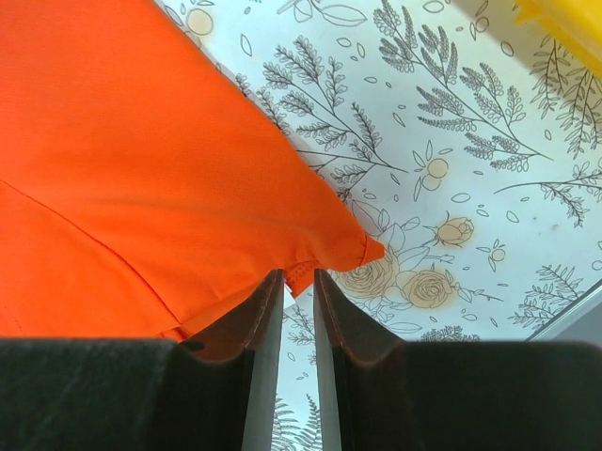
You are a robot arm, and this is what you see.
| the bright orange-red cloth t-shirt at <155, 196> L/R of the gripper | Left |
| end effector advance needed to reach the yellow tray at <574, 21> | 8.3cm |
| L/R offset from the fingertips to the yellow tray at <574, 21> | Right: 11.4cm |
